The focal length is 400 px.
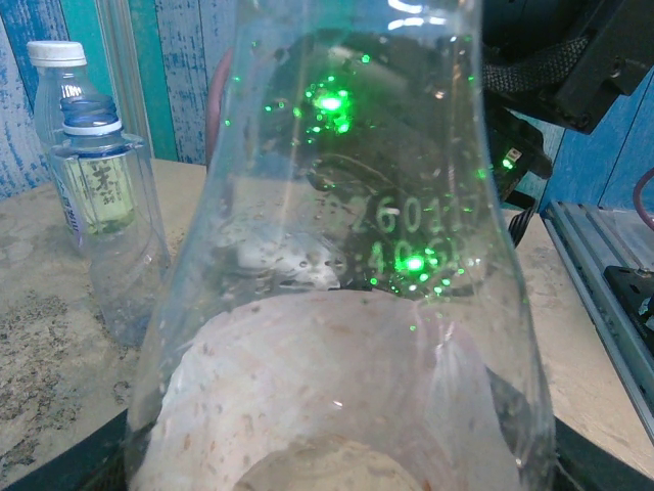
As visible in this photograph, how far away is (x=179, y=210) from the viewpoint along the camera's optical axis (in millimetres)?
527

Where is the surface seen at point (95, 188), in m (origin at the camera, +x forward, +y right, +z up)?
(0.240, -0.141, 0.035)

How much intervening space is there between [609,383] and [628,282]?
0.162 metres

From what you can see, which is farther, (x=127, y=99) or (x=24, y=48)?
(x=127, y=99)

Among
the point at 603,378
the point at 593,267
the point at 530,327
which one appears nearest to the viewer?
the point at 603,378

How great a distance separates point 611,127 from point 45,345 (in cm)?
71.0

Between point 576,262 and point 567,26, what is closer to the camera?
point 567,26

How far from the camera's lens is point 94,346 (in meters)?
0.309

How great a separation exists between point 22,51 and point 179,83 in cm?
22.0

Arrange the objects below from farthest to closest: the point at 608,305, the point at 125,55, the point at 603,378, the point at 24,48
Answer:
the point at 125,55
the point at 24,48
the point at 608,305
the point at 603,378

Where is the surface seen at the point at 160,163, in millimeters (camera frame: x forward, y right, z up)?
(682, -288, 142)

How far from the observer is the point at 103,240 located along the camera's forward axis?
0.844ft

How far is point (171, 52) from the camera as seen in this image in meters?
0.668

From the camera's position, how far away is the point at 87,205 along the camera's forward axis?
0.244 metres

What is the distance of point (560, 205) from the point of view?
613 millimetres

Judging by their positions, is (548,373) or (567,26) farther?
(548,373)

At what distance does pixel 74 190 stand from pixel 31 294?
186mm

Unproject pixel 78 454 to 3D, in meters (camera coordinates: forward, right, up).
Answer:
(0.053, -0.034, -0.028)

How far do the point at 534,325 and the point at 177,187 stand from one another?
500mm

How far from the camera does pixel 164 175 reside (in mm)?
631

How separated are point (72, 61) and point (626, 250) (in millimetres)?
631

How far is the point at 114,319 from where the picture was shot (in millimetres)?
295

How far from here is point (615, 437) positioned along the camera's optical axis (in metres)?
0.263
